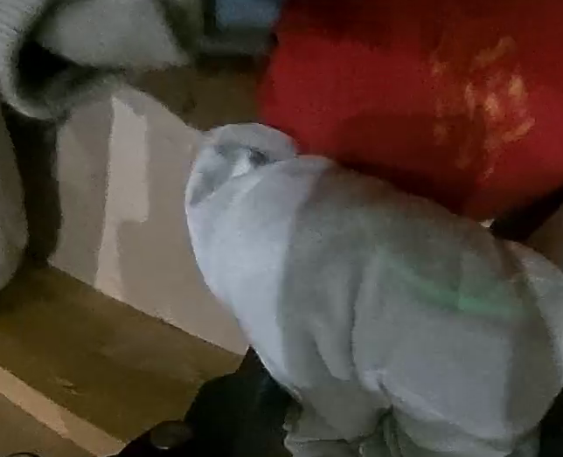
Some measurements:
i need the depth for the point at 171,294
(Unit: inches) Roughly 7.9 inches.
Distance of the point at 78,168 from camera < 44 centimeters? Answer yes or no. Yes.
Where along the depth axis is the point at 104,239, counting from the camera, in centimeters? Roughly 20.5 centimeters.
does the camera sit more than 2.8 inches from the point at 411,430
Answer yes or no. Yes.
